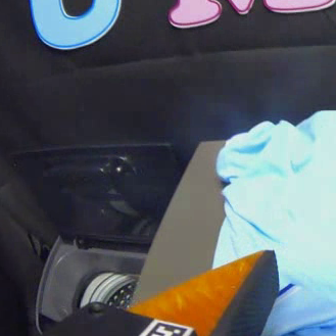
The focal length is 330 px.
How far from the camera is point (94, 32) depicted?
750 millimetres

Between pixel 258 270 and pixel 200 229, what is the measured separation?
0.174 metres

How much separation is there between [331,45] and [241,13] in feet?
0.693

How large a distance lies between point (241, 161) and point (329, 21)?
482 millimetres

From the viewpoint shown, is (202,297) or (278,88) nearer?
(202,297)

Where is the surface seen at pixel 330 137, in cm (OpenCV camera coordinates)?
(16.0, -3.4, 30.0)

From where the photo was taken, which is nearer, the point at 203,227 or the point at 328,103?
the point at 203,227

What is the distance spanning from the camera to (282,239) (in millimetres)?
238

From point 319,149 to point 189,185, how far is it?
15.0 centimetres

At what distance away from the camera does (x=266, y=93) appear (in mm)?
711

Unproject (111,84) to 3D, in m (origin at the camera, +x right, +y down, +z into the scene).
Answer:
(-0.155, -0.218, 0.818)

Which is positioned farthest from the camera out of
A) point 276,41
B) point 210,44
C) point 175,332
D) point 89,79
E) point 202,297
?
point 89,79

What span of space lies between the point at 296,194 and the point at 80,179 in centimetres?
38.1

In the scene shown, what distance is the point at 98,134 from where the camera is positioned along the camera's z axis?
92.7 centimetres

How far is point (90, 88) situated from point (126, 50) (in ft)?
0.521

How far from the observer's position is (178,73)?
746 millimetres

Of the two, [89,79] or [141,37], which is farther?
[89,79]

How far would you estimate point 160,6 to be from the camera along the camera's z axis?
66.9 centimetres

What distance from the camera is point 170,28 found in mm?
692

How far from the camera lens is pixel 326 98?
0.672m

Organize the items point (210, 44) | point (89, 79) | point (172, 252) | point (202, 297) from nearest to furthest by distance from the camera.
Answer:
point (202, 297) → point (172, 252) → point (210, 44) → point (89, 79)

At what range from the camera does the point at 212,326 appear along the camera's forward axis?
0.101 metres

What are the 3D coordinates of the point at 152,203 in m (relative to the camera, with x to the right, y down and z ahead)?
(-0.029, 0.066, 0.563)
